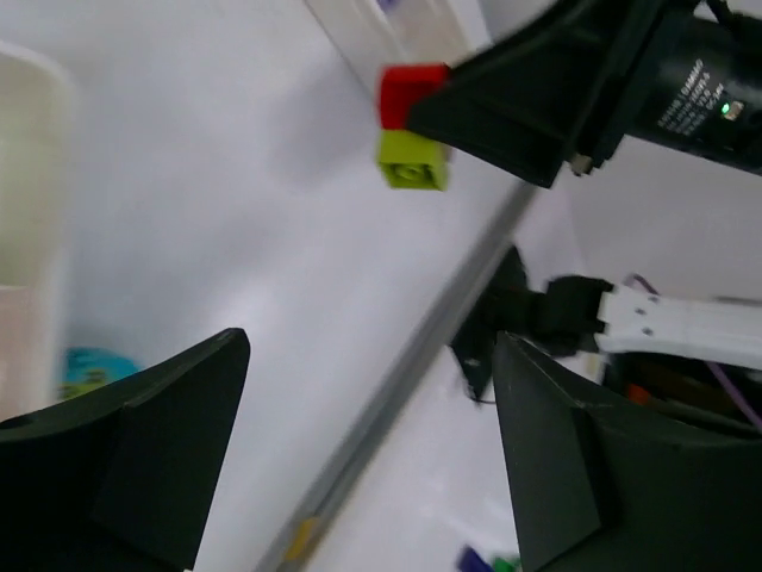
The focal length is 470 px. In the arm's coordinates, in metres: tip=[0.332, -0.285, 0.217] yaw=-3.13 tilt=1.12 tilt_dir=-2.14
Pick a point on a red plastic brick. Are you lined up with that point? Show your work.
Red plastic brick: pixel (406, 84)
Going straight down, the gripper lands at: (121, 309)
Error right in the picture ≈ 0.073 m
Error up in the picture ≈ 0.115 m
Picture right, in the arm's axes = (cos(yaw), sin(yaw)) = (cos(-3.13), sin(-3.13)) = (-1.000, -0.012)
Picture up, in the arm's axes = (-sin(yaw), cos(yaw)) = (0.012, -1.000)
Move = error right × picture right + error up × picture up = 0.073 × (-1.000, -0.012) + 0.115 × (0.012, -1.000) = (-0.072, -0.116) m
Goal = tip + move = (0.332, -0.285) + (-0.072, -0.116) = (0.260, -0.401) m
Length of the move = √((-0.072)² + (-0.116)²) = 0.137 m
Lined up (within 0.02 m)? 0.137 ≥ 0.02, so no
